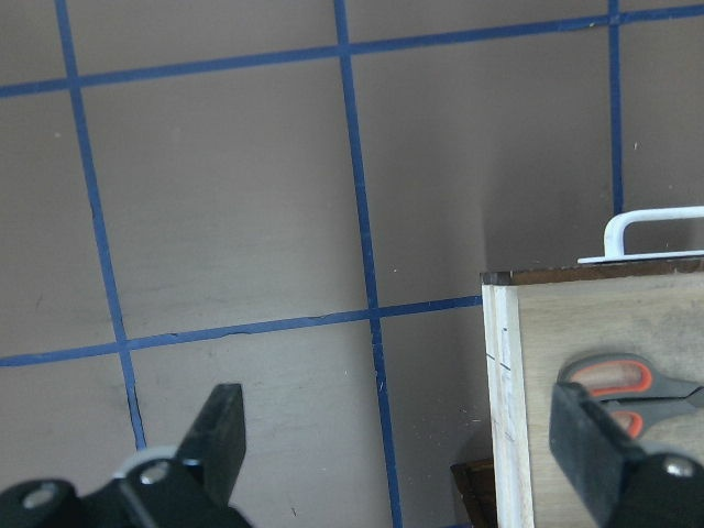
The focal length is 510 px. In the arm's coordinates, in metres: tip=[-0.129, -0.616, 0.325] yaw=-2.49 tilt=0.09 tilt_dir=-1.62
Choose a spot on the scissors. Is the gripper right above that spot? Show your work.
Scissors: pixel (639, 396)
Spot straight below the gripper: (362, 256)
Gap right in the picture: about 0.204 m
Gap up in the picture: about -0.098 m
Picture right, in the arm's axes = (cos(yaw), sin(yaw)) = (cos(-2.49), sin(-2.49)) = (-0.795, -0.606)
Picture up, in the arm's axes = (-sin(yaw), cos(yaw)) = (0.606, -0.795)
Move = gap right * picture right + gap up * picture up = 0.204 * (-0.795, -0.606) + (-0.098) * (0.606, -0.795) = (-0.222, -0.046) m
Target = tip + move = (-0.129, -0.616) + (-0.222, -0.046) = (-0.351, -0.662) m
Distance to move = sqrt((-0.222)^2 + (-0.046)^2) = 0.227 m
Lined up (within 0.02 m)? 0.227 >= 0.02, so no
